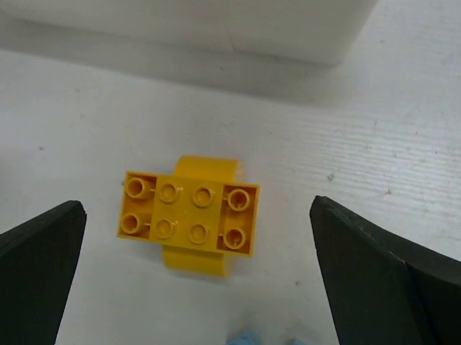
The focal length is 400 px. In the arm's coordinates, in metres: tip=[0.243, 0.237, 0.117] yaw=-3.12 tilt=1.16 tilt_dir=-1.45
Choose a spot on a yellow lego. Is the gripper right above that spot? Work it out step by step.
Yellow lego: at (195, 211)
Where the gripper would land: (212, 215)
Gap right in the image ≈ -0.008 m
Gap up in the image ≈ 0.002 m
Image right, in the arm's axes = (cos(yaw), sin(yaw)) = (cos(-3.12), sin(-3.12)) = (-1.000, -0.022)
Image up, in the arm's axes = (-sin(yaw), cos(yaw)) = (0.022, -1.000)
Move = gap right × image right + gap up × image up = -0.008 × (-1.000, -0.022) + 0.002 × (0.022, -1.000) = (0.008, -0.002) m
Target = tip + move = (0.243, 0.237) + (0.008, -0.002) = (0.251, 0.235) m
Distance to move = √(0.008² + (-0.002)²) = 0.008 m
Lined up (within 0.02 m)? 0.008 < 0.02, so yes
